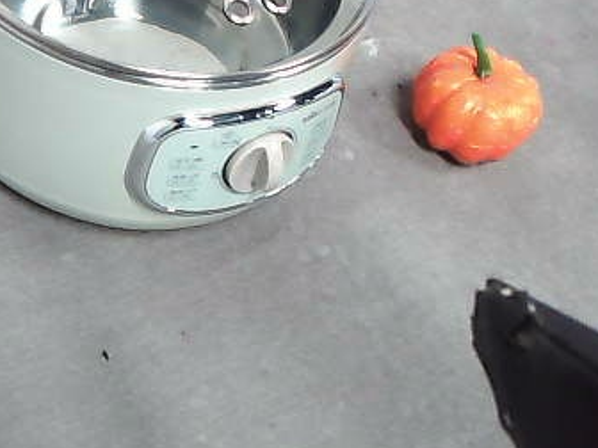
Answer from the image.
The camera sees the orange pumpkin at a depth of 0.520 m.
The orange pumpkin is approximately 0.078 m in width.
